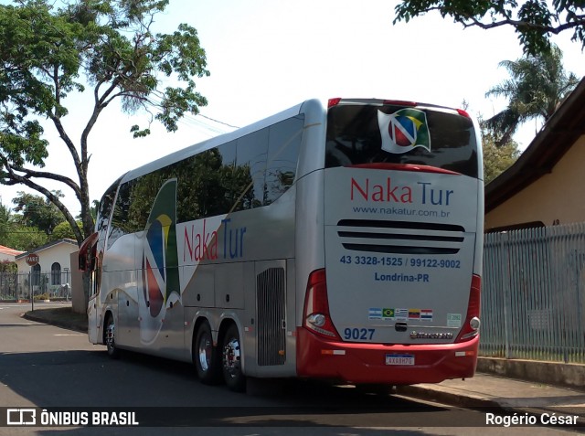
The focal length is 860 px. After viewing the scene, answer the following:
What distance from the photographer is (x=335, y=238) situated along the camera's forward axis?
10992 mm

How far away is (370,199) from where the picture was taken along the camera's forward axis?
11.1 meters

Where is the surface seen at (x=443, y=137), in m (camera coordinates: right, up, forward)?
(2.04, 1.09, 11.62)

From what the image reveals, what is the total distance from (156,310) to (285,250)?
5941 millimetres

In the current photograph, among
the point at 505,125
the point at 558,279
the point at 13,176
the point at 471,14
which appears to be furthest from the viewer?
the point at 505,125

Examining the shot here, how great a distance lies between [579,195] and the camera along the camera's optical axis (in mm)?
17969

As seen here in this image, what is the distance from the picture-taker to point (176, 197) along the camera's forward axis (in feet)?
51.6

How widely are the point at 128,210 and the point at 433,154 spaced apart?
8.93 m

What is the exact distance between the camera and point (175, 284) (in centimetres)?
1584

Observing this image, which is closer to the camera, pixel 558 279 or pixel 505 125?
pixel 558 279

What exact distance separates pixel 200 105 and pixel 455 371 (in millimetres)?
23286

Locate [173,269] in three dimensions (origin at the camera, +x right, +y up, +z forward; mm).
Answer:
(-2205, -946, 15891)

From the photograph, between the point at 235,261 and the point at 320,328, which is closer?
the point at 320,328

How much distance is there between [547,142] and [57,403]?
11333 mm

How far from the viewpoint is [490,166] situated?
150 feet

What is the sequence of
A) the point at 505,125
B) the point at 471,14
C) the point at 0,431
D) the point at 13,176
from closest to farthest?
1. the point at 0,431
2. the point at 471,14
3. the point at 13,176
4. the point at 505,125

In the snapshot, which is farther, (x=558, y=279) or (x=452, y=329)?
(x=558, y=279)

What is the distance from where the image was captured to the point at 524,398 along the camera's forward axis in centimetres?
1186

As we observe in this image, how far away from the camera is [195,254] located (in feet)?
48.8

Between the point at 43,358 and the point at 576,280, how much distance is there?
1158cm

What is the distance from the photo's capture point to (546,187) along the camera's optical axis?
18938 mm

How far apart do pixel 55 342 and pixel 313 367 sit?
49.3 ft

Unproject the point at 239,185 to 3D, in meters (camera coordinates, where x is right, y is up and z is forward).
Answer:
(-0.81, 0.51, 13.31)
